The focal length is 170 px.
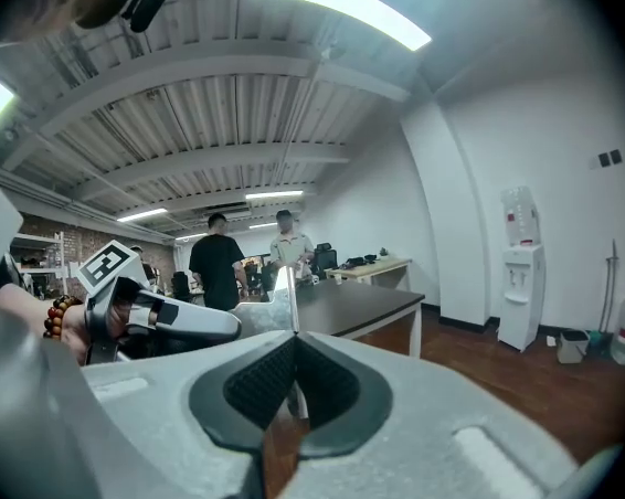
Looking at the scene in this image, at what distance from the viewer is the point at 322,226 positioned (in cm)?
462.2

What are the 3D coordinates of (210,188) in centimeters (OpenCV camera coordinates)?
(-239.8, -147.2, 342.0)

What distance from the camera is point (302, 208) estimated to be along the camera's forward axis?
5.51 m

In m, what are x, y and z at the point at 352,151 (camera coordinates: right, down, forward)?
(0.778, -1.824, 2.868)

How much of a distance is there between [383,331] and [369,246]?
1.58 metres

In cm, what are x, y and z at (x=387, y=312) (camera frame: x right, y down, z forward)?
(37.1, 31.1, 77.1)

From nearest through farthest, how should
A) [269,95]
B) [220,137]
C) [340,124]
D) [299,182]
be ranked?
[269,95], [220,137], [340,124], [299,182]

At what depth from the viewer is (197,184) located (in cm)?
308.5

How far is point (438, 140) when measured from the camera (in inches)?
54.33

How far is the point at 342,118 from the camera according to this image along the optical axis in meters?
2.20

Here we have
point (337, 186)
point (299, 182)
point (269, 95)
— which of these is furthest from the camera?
point (299, 182)

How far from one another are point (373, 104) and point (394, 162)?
0.91 m

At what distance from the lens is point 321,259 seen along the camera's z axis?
361.0 centimetres

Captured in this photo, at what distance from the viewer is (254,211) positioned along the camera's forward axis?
4.80 m

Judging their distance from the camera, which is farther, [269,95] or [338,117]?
[338,117]

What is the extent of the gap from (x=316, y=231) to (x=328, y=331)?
14.550 ft

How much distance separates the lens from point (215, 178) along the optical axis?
308.0 cm

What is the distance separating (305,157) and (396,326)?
2913mm

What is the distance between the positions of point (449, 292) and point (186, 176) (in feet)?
15.07

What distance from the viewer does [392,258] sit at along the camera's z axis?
2566 millimetres

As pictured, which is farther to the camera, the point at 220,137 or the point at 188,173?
the point at 188,173

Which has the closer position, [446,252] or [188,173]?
[446,252]

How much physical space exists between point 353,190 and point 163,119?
3.22 metres
